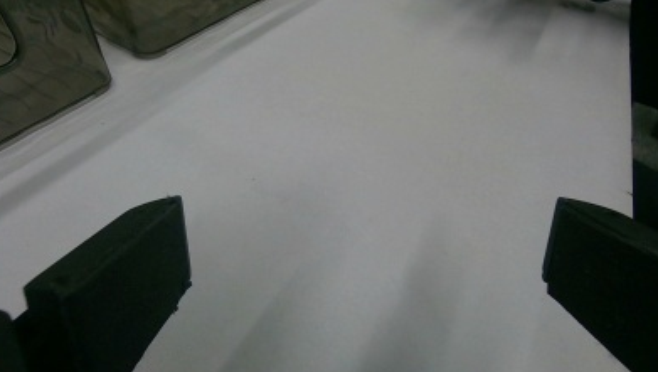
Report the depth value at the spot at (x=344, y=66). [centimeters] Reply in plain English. Depth: 23.2 centimeters.
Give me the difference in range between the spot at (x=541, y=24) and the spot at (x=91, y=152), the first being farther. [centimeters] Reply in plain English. 14.6 centimeters farther.
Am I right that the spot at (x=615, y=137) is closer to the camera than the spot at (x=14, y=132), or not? no
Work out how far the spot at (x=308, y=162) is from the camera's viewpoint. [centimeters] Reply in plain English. Somewhere near 17.7 centimeters.
